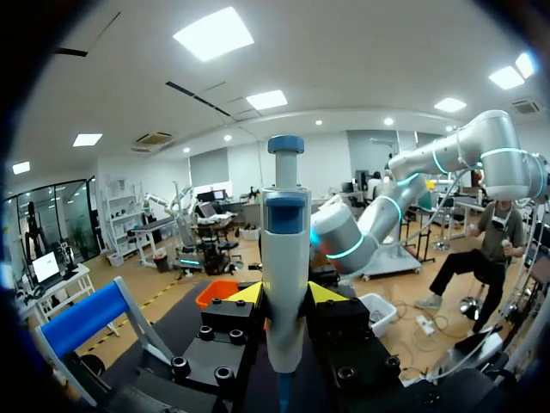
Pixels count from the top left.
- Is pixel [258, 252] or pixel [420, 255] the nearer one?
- pixel [420, 255]
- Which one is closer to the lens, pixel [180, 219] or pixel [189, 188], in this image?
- pixel [180, 219]
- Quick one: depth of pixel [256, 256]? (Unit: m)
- about 2.96 m
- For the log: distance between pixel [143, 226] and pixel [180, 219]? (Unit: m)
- about 0.99 m
